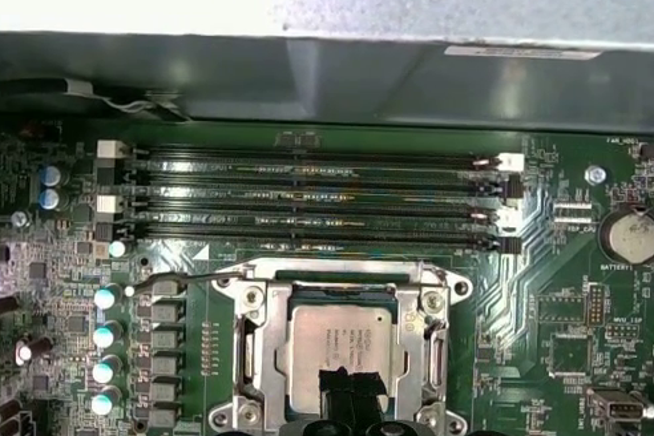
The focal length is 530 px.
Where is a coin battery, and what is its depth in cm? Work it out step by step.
Location: (626, 234)
Opposite edges: (625, 262), (635, 210)
Apparent size = sqrt((635 - 625)^2 + (262 - 210)^2) = 53 px
Actual size ≈ 2.1 cm
Depth = focal length * actual size / apparent size = 530 * 2.1 / 53 = 21.0 cm
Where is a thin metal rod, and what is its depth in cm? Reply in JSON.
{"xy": [180, 279], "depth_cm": 20.4}
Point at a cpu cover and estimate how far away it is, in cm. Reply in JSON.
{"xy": [249, 352], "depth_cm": 20.5}
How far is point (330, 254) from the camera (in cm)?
20.7
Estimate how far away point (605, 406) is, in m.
0.20
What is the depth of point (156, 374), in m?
0.21
